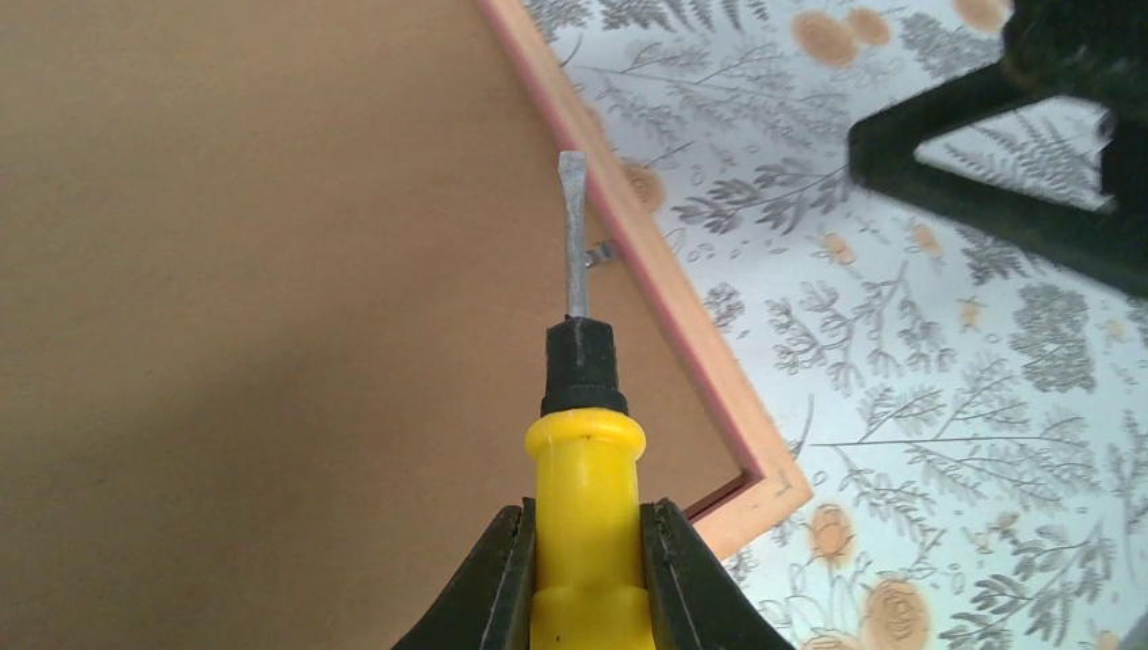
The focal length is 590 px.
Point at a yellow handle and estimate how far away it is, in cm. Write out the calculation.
Pixel: (588, 440)
Endpoints: (537, 531), (639, 528)
Apparent size = sqrt((639 - 537)**2 + (531 - 528)**2) = 102 px
Real size ~ 1.4 cm
Distance = focal length * real size / apparent size = 590 * 1.4 / 102 = 8.1 cm
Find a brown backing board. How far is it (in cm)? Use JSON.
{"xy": [280, 209], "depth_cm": 20.7}
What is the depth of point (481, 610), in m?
0.061
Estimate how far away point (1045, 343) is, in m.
0.297
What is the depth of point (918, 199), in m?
0.133
